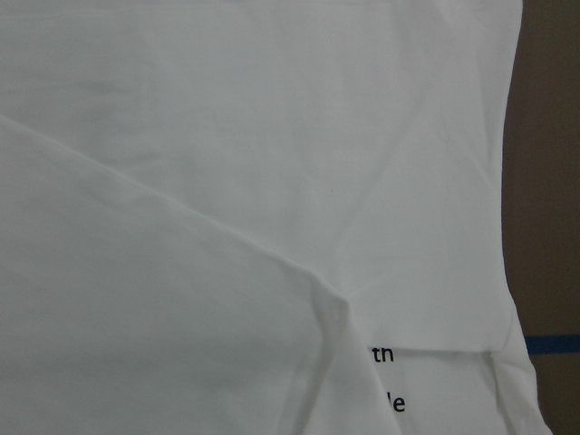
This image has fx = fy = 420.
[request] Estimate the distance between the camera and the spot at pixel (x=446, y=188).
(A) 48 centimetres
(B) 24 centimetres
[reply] (B) 24 centimetres
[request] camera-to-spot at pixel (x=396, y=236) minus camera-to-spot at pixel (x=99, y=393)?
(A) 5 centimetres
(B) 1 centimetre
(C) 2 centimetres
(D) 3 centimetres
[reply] (A) 5 centimetres
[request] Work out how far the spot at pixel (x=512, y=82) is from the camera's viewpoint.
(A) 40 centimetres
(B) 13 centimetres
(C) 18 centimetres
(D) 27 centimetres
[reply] (D) 27 centimetres
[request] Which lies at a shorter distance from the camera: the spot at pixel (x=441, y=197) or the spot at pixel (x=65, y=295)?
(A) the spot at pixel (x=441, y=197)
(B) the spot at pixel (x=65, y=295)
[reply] (B) the spot at pixel (x=65, y=295)
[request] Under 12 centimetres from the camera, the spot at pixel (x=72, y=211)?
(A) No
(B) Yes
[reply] (A) No
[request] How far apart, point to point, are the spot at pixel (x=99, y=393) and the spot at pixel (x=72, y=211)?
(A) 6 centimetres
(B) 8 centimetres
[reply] (B) 8 centimetres
